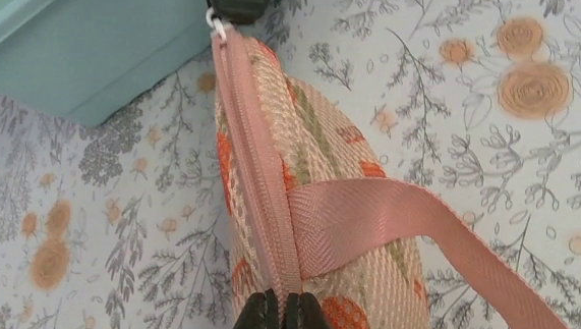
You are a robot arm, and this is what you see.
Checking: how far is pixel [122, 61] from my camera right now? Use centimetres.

Approximately 35.5 cm.

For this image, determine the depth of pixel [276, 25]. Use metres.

0.375 m from the camera.

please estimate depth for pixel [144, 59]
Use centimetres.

I'd say 36.6 cm.

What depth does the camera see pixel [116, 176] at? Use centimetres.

The depth is 38.8 cm.

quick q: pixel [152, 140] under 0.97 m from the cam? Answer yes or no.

Yes.

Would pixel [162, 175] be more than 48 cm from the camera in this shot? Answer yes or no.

No.

